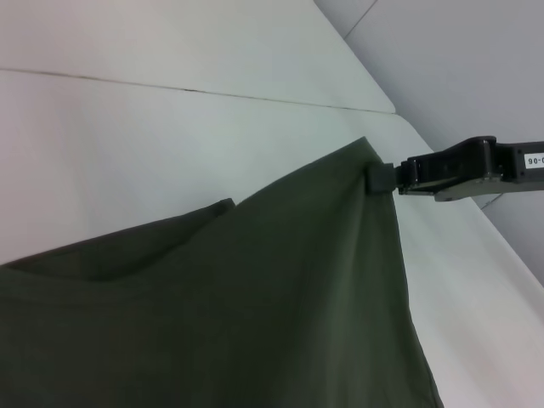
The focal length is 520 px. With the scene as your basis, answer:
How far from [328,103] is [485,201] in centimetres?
31.4

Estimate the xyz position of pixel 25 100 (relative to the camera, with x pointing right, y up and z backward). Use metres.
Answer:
(-0.164, 0.072, -0.356)

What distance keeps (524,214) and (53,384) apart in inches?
28.68

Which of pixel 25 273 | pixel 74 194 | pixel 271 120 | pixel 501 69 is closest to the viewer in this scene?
pixel 25 273

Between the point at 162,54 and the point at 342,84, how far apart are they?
1.108 feet

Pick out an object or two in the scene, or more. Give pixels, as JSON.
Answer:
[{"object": "shirt", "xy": [254, 306]}]

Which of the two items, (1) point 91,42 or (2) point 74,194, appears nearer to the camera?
(2) point 74,194

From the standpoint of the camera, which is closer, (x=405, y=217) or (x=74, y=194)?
(x=74, y=194)

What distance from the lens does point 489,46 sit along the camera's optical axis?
30.74 inches

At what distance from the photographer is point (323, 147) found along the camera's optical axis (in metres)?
0.597

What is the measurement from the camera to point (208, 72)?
538 millimetres

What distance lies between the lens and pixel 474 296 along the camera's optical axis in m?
0.594

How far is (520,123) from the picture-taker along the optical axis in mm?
770

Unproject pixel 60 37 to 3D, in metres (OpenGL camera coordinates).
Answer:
(-0.166, 0.137, -0.422)

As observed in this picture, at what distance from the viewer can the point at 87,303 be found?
28.2cm

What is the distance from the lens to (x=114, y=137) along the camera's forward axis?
388mm

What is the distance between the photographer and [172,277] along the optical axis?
12.79 inches

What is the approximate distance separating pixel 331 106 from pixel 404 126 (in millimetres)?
184
